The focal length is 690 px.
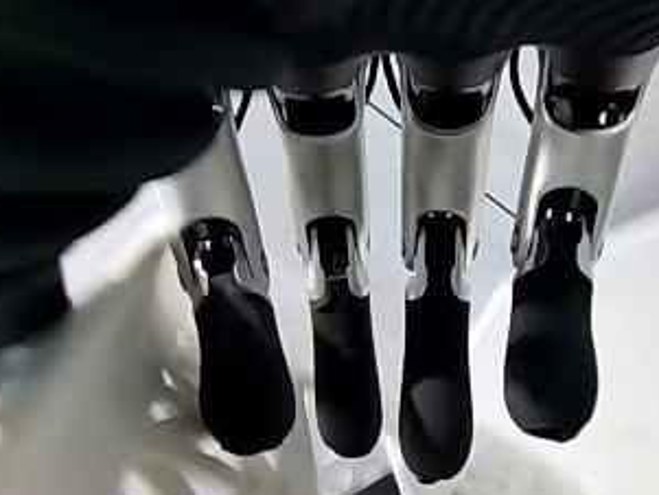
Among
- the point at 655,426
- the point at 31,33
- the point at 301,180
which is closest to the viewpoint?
the point at 31,33

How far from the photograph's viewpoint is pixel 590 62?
88 mm

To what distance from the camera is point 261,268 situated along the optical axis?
0.102 meters

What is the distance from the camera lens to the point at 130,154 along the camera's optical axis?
0.201 feet

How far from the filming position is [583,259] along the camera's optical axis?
0.117 m

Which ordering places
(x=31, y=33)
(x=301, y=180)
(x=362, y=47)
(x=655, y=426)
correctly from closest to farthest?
(x=31, y=33), (x=362, y=47), (x=301, y=180), (x=655, y=426)

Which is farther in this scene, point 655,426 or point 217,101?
point 655,426

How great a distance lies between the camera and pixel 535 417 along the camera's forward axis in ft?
0.345

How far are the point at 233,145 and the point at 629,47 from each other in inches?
1.92

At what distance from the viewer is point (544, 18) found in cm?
7.3

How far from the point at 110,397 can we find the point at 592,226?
0.277 ft

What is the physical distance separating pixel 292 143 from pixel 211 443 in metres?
0.053

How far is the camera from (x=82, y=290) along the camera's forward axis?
0.262 ft

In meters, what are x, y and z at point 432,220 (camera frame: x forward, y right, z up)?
(0.138, 0.020, 0.005)

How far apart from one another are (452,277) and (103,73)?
90 millimetres

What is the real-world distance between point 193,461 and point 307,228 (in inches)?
2.36

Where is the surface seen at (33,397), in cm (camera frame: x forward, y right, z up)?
(6.7, -2.8, -1.4)

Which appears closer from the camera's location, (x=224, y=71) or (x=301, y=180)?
(x=224, y=71)

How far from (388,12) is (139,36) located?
0.025 meters

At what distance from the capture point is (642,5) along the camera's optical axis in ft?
0.250

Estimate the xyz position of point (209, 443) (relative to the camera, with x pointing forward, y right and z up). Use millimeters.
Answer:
(88, -16, -25)

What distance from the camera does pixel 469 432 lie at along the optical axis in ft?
0.401
